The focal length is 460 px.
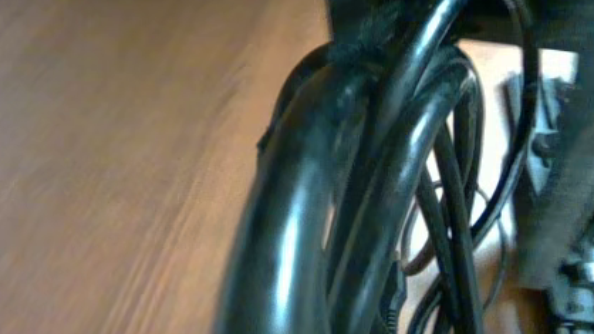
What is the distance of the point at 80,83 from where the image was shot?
1.823 ft

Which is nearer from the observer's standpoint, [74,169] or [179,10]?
[74,169]

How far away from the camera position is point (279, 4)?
2.117 feet

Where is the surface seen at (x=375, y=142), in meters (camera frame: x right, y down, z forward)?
(0.014, -0.004, 0.083)

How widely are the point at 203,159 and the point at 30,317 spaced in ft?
0.645

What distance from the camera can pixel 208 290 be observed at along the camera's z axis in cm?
40.4

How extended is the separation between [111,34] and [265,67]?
0.210m

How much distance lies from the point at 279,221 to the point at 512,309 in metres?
0.394

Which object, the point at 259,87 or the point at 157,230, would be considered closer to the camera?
the point at 157,230

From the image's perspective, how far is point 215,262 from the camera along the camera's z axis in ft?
1.373

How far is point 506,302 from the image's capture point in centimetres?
38.9

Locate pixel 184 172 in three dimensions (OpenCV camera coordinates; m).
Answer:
(-0.112, 0.005, 0.477)

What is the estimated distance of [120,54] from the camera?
0.586 meters

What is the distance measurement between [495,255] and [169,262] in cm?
29.3

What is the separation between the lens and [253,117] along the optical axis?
51.8 centimetres

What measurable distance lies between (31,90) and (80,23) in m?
0.127

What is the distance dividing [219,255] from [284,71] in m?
0.245

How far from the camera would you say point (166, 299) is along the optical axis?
0.401 metres

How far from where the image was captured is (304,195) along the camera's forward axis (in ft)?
0.197

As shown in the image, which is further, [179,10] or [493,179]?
[179,10]

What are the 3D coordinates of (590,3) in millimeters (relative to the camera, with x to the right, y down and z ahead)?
(61, -34, 88)

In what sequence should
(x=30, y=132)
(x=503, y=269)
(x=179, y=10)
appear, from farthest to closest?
(x=179, y=10), (x=30, y=132), (x=503, y=269)

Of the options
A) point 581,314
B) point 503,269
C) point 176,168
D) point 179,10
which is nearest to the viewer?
point 581,314
